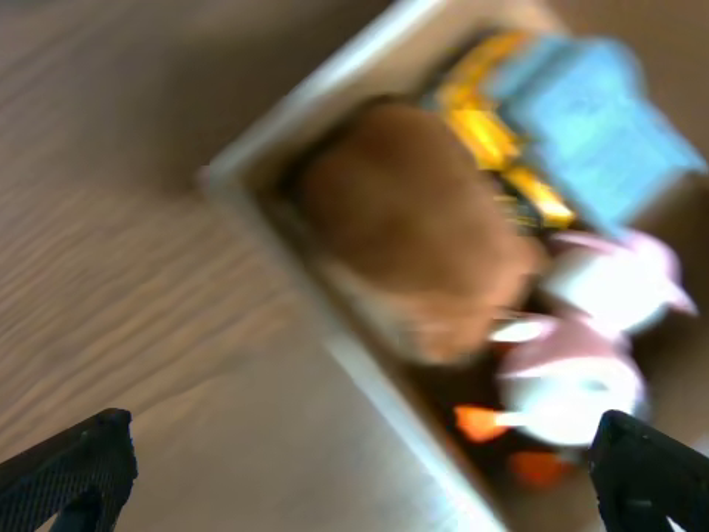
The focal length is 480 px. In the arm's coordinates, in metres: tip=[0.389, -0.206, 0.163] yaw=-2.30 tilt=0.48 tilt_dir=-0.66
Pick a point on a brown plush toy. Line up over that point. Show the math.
Brown plush toy: pixel (408, 220)
Spot straight below the gripper: (359, 371)
Offset right in the picture ~ 0.018 m
Offset up in the picture ~ 0.054 m
Picture right, in the arm's axes = (cos(yaw), sin(yaw)) = (cos(-2.30), sin(-2.30)) = (-0.666, -0.746)
Picture up, in the arm's axes = (-sin(yaw), cos(yaw)) = (0.746, -0.666)
Move = offset right * picture right + offset up * picture up = 0.018 * (-0.666, -0.746) + 0.054 * (0.746, -0.666) = (0.028, -0.049) m
Goal = tip + move = (0.389, -0.206) + (0.028, -0.049) = (0.417, -0.255) m
Length of the move = sqrt(0.028**2 + (-0.049)**2) = 0.056 m
Already lined up (within 0.02 m)? 0.056 >= 0.02, so no
